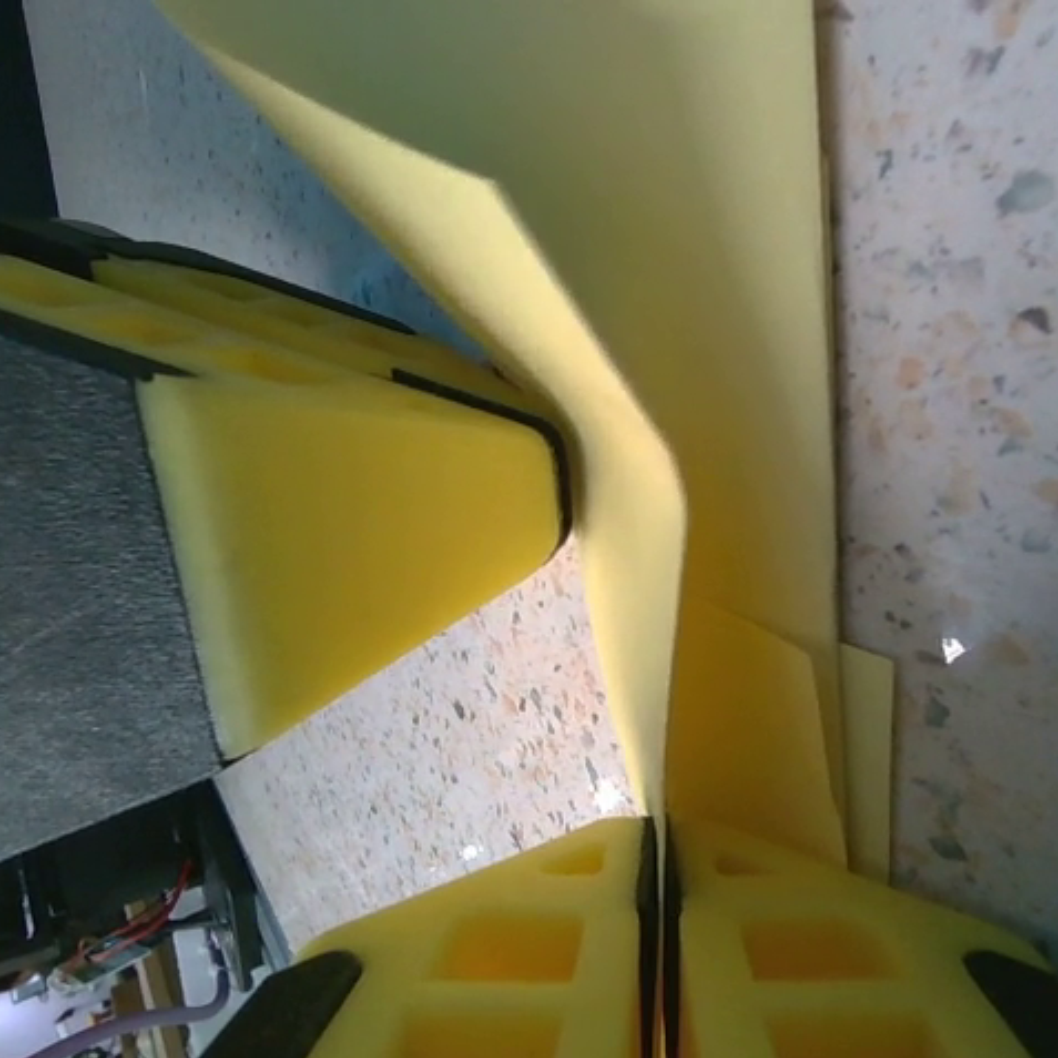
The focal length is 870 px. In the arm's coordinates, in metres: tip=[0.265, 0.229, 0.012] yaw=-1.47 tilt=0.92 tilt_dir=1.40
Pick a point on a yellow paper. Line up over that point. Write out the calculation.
Yellow paper: at (591, 176)
Going straight down, the gripper lands at: (712, 838)
Offset right in the picture: about -0.010 m
Offset up in the picture: about 0.070 m
Picture right, in the arm's axes = (cos(yaw), sin(yaw)) = (cos(-1.47), sin(-1.47)) = (0.101, -0.995)
Picture up, in the arm's axes = (-sin(yaw), cos(yaw)) = (0.995, 0.101)
Move = offset right * picture right + offset up * picture up = -0.010 * (0.101, -0.995) + 0.070 * (0.995, 0.101) = (0.069, 0.017) m
Target = tip + move = (0.265, 0.229) + (0.069, 0.017) = (0.334, 0.246) m
Length of the move = sqrt(0.069^2 + 0.017^2) = 0.071 m
Lined up to begin with (within 0.02 m)? 0.071 >= 0.02, so no
